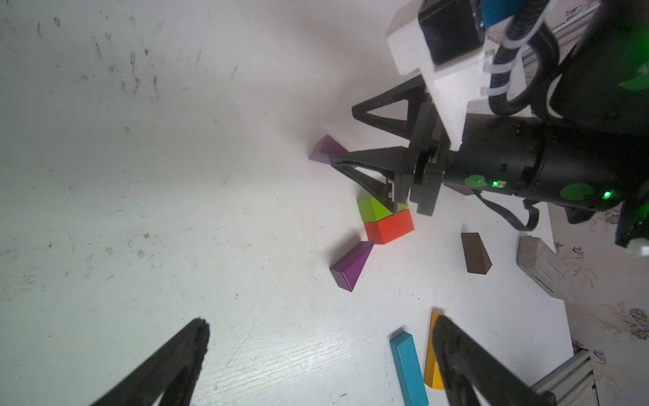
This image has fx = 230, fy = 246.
> Need the camera-distance difference: the spot at <449, 215> minus the orange bar at <430, 372>. Use a full sentence.
The offset in depth of the spot at <449, 215> relative to the orange bar at <430, 372> is 3 in.
> Give the range difference of the spot at <294, 81> relative to the spot at <95, 179>. Use a full sentence.
How much farther the spot at <294, 81> is than the spot at <95, 179> from the camera: 4 in.
> Is distance camera to the spot at <376, 321> smaller than 5.2 in? Reply YES or NO.
NO
> Looking at this photo, what's the depth of the spot at <413, 309>? Use a full sentence.
From the lens, the spot at <413, 309> is about 13 in away.
> At what distance from the camera does the spot at <346, 245> appear? Use a full sentence.
In camera coordinates, the spot at <346, 245> has a depth of 12 in.
> Distance of the spot at <148, 68> from the lens? Use a full sentence.
From the lens, the spot at <148, 68> is about 9 in away.
> Checking: how far is the spot at <346, 245> from the orange bar at <430, 372>? Use a full sentence.
The distance separating the spot at <346, 245> and the orange bar at <430, 372> is roughly 8 in.
> How far is it from the spot at <294, 81> over to the spot at <376, 321>? Use a full sentence.
From the spot at <294, 81> to the spot at <376, 321> it is 12 in.
